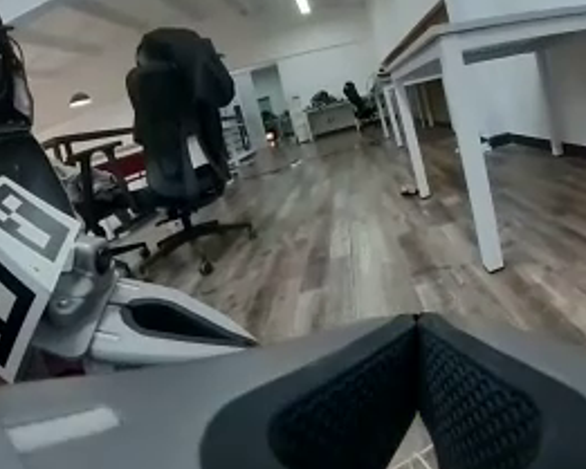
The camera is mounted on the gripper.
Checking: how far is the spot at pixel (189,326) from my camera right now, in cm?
26.8 cm
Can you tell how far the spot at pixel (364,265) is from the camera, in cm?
133.8 cm
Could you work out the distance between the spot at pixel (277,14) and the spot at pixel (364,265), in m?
5.045 m
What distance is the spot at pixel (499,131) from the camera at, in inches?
90.8 in
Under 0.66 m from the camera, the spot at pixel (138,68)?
No
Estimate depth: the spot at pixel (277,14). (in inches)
190.9 in
